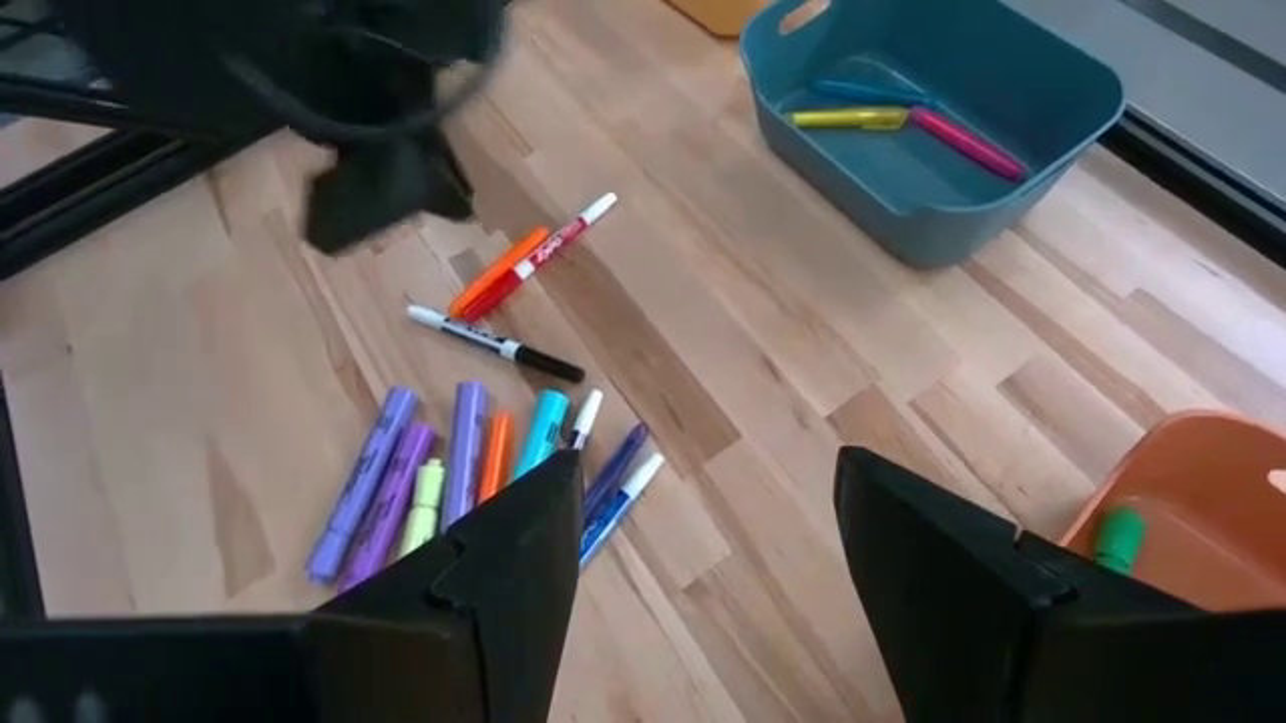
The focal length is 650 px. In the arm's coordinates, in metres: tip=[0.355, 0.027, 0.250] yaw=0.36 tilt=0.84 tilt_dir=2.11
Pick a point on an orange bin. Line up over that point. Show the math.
Orange bin: pixel (1194, 478)
Where the gripper would land: (775, 619)
Error right in the image ~ 0.206 m
Error up in the image ~ 0.058 m
Image right, in the arm's axes = (cos(yaw), sin(yaw)) = (cos(0.36), sin(0.36)) = (0.936, 0.352)
Image up, in the arm's axes = (-sin(yaw), cos(yaw)) = (-0.352, 0.936)
Move = error right * image right + error up * image up = 0.206 * (0.936, 0.352) + 0.058 * (-0.352, 0.936) = (0.172, 0.127) m
Target = tip + move = (0.355, 0.027) + (0.172, 0.127) = (0.527, 0.154) m
Distance to move = sqrt(0.172**2 + 0.127**2) = 0.214 m
Already lined up (within 0.02 m)? 0.214 >= 0.02, so no
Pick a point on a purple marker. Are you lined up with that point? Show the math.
Purple marker: pixel (398, 402)
Where the gripper would land: (775, 619)
Error right in the image ~ -0.223 m
Error up in the image ~ 0.127 m
Image right, in the arm's axes = (cos(yaw), sin(yaw)) = (cos(0.36), sin(0.36)) = (0.936, 0.352)
Image up, in the arm's axes = (-sin(yaw), cos(yaw)) = (-0.352, 0.936)
Move = error right * image right + error up * image up = -0.223 * (0.936, 0.352) + 0.127 * (-0.352, 0.936) = (-0.253, 0.040) m
Target = tip + move = (0.355, 0.027) + (-0.253, 0.040) = (0.102, 0.067) m
Distance to move = sqrt((-0.253)**2 + 0.040**2) = 0.256 m
Lined up (within 0.02 m)? 0.256 >= 0.02, so no
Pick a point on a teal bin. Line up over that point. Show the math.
Teal bin: pixel (1007, 79)
Where the gripper would land: (775, 619)
Error right in the image ~ 0.176 m
Error up in the image ~ 0.323 m
Image right, in the arm's axes = (cos(yaw), sin(yaw)) = (cos(0.36), sin(0.36)) = (0.936, 0.352)
Image up, in the arm's axes = (-sin(yaw), cos(yaw)) = (-0.352, 0.936)
Move = error right * image right + error up * image up = 0.176 * (0.936, 0.352) + 0.323 * (-0.352, 0.936) = (0.051, 0.364) m
Target = tip + move = (0.355, 0.027) + (0.051, 0.364) = (0.406, 0.391) m
Distance to move = sqrt(0.051**2 + 0.364**2) = 0.368 m
Already lined up (within 0.02 m)? 0.368 >= 0.02, so no
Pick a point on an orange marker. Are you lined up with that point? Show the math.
Orange marker: pixel (525, 248)
Where the gripper would land: (775, 619)
Error right in the image ~ -0.153 m
Error up in the image ~ 0.243 m
Image right, in the arm's axes = (cos(yaw), sin(yaw)) = (cos(0.36), sin(0.36)) = (0.936, 0.352)
Image up, in the arm's axes = (-sin(yaw), cos(yaw)) = (-0.352, 0.936)
Move = error right * image right + error up * image up = -0.153 * (0.936, 0.352) + 0.243 * (-0.352, 0.936) = (-0.229, 0.174) m
Target = tip + move = (0.355, 0.027) + (-0.229, 0.174) = (0.126, 0.201) m
Distance to move = sqrt((-0.229)**2 + 0.174**2) = 0.288 m
Lined up (within 0.02 m)? 0.288 >= 0.02, so no
